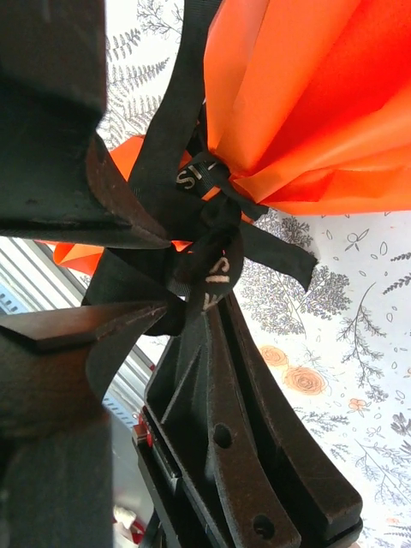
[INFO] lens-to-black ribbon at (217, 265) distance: 143 millimeters
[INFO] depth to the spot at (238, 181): 168 millimeters
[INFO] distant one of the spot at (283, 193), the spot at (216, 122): the spot at (283, 193)
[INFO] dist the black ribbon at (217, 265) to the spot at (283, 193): 60 millimeters
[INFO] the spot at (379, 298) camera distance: 243 millimeters
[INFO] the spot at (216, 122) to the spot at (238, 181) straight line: 31 millimeters
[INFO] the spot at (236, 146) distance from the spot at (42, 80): 127 millimeters
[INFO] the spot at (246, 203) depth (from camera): 177 millimeters
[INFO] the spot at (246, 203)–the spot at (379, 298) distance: 137 millimeters
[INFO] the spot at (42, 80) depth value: 31 millimeters
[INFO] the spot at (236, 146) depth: 149 millimeters
